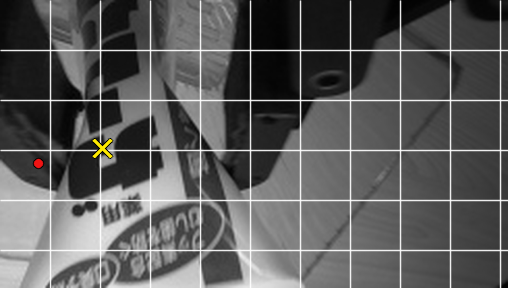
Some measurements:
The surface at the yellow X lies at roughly 3.1 in from the camera.
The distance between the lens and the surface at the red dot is 3.2 in.
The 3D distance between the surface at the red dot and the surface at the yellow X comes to 0.5 in.
